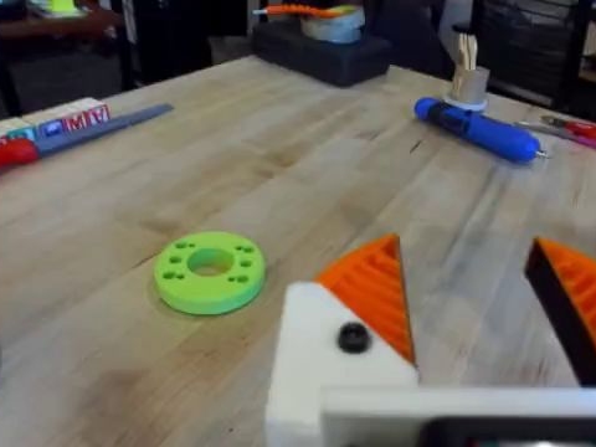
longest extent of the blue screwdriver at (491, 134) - 0.207m
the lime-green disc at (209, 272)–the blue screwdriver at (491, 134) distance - 0.457m
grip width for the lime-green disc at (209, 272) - 0.086m
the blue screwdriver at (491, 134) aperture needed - 0.043m
